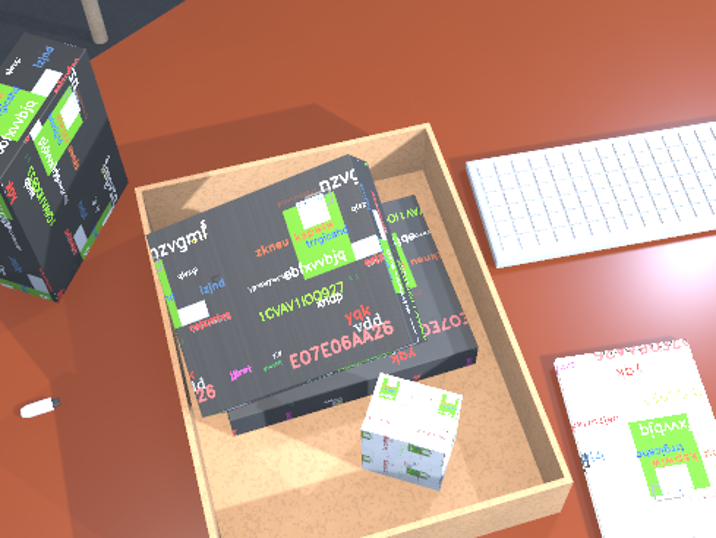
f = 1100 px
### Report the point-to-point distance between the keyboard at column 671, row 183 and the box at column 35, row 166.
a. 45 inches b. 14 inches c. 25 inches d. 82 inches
c.

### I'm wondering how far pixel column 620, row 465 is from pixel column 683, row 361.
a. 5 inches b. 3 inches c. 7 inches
a.

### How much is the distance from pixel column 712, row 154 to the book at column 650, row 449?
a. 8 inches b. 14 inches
b.

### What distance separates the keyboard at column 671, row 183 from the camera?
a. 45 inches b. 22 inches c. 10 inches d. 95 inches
a.

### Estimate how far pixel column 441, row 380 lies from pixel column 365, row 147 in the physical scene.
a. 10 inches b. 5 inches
a.

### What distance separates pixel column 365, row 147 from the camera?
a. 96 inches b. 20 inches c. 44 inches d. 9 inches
c.

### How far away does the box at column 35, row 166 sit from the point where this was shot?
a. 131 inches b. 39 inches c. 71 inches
b.

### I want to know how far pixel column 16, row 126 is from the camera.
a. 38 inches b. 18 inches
a.

